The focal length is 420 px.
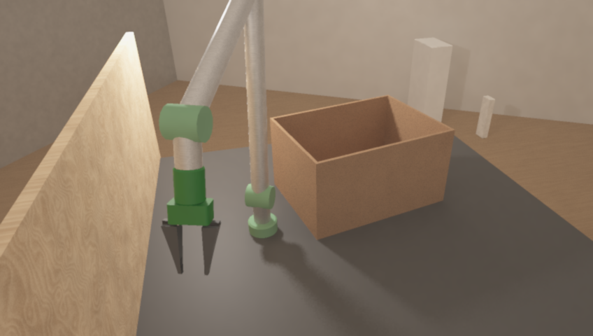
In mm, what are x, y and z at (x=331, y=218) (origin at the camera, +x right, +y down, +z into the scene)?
(87, 127, 1040)

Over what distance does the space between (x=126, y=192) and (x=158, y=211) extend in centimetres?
29.6

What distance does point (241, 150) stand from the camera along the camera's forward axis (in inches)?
58.91

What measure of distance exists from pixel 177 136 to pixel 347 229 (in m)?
0.59

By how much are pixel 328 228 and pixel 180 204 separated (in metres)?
0.48

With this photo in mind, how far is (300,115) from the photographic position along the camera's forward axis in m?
1.21

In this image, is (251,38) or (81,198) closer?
(81,198)

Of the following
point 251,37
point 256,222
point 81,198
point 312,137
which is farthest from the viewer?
point 312,137

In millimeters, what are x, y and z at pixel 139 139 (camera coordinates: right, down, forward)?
(-427, -77, 1133)

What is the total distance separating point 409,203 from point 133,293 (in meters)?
0.72

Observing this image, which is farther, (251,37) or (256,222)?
(256,222)

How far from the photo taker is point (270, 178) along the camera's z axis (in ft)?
4.34

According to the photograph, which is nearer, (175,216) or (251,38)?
(175,216)

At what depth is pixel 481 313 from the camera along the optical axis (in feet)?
2.75

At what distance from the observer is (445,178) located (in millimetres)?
1147

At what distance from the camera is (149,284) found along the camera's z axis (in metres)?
0.94

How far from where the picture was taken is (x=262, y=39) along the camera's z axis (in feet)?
2.91

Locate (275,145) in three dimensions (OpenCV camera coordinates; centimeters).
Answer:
(-5.9, -6.5, 119.1)

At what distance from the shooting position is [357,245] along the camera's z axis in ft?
3.38

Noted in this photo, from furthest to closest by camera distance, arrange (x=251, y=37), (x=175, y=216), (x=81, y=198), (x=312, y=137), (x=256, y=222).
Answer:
(x=312, y=137) > (x=256, y=222) > (x=251, y=37) > (x=175, y=216) > (x=81, y=198)

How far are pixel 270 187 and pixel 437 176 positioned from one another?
45.8 cm

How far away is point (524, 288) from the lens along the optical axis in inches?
35.09

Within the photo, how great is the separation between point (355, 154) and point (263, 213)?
0.899 feet
